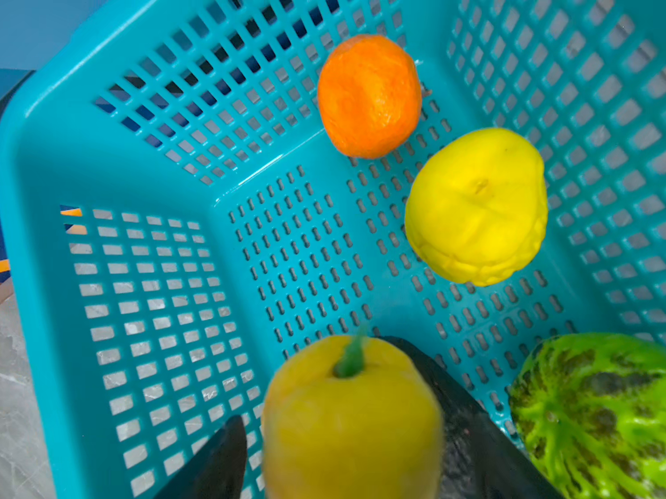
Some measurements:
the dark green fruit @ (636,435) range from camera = 4 in.
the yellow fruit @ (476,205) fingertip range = 4 in.
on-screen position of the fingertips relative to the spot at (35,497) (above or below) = Above.
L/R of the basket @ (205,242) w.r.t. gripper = Left.
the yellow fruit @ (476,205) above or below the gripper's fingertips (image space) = Above.
